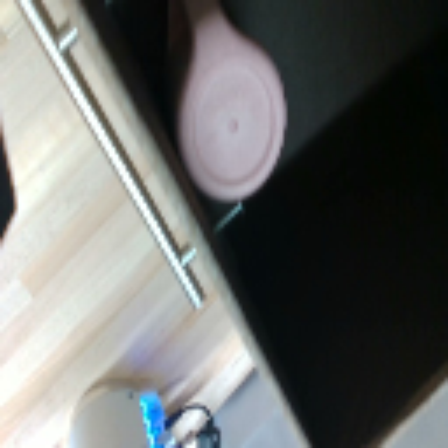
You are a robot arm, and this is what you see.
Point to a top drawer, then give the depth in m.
x=351, y=264, 0.362 m
